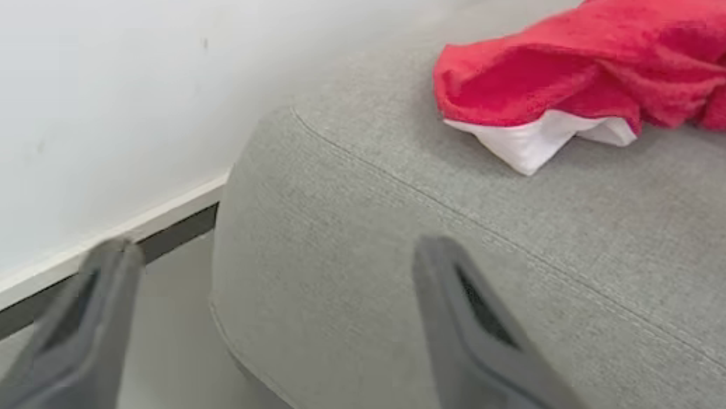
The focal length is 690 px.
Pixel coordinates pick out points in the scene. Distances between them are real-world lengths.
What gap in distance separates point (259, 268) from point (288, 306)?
3.6 cm

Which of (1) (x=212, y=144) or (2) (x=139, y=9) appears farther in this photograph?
(1) (x=212, y=144)

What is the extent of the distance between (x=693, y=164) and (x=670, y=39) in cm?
8.3

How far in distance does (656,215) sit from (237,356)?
1.115 ft

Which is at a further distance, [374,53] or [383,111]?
[374,53]

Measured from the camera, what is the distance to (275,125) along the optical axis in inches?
19.57

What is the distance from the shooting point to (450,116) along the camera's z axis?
1.418ft

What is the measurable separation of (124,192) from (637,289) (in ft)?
1.714

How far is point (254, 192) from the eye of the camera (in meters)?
0.500

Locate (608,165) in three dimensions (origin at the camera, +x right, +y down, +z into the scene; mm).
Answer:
(147, -24, 438)

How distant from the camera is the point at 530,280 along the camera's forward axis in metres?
0.401

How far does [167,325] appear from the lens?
725 mm

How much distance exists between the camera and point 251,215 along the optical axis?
50.4 centimetres

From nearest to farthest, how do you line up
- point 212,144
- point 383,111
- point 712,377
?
point 712,377
point 383,111
point 212,144

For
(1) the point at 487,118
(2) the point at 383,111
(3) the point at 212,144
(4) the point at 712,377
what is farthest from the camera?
(3) the point at 212,144

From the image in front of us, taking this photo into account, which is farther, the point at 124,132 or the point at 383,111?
the point at 124,132

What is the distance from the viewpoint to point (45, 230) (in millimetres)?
649

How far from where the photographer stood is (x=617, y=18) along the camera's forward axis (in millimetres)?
414

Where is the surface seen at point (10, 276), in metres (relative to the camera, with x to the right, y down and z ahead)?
(-0.350, 0.072, 0.638)

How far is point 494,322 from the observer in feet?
0.307

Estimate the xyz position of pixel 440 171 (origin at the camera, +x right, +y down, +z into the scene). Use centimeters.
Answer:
(4.7, -2.1, 43.9)

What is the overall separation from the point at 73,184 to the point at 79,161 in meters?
0.025

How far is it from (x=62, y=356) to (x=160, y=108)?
0.657 meters
